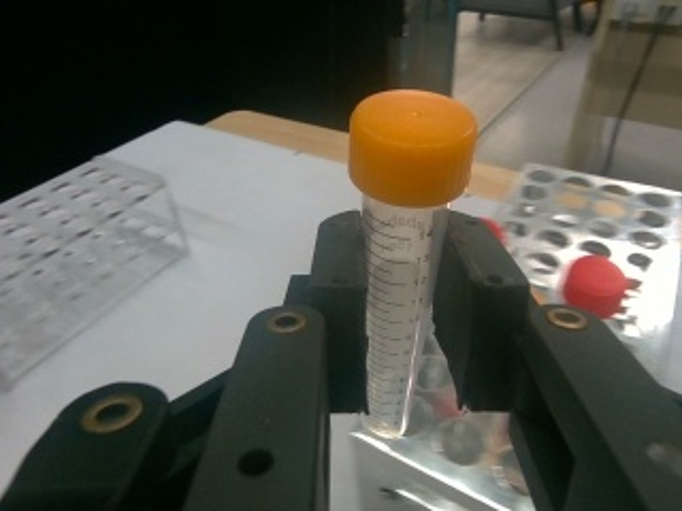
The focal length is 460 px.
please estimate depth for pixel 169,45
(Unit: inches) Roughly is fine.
About 35 in.
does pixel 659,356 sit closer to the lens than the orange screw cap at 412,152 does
No
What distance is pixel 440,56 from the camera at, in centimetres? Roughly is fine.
About 183 cm from the camera.
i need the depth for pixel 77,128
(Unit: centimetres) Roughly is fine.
Roughly 79 cm.
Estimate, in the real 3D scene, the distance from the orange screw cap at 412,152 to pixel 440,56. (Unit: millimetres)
Looks like 1967 mm.
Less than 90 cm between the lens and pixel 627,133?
No
